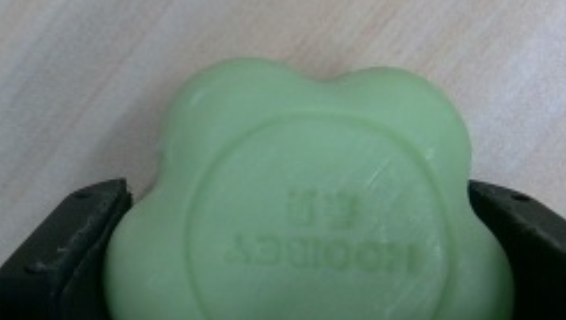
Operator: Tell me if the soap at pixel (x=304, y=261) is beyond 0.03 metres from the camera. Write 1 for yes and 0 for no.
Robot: 1
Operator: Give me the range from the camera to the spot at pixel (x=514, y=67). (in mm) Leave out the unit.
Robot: 114
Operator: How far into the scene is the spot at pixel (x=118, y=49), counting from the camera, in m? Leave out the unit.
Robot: 0.106
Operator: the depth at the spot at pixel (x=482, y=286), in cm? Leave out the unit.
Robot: 7.2
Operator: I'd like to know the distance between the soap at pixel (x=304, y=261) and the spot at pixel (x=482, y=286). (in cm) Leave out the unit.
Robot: 2.6
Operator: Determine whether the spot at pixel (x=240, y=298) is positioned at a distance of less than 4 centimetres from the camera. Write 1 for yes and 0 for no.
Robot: 0
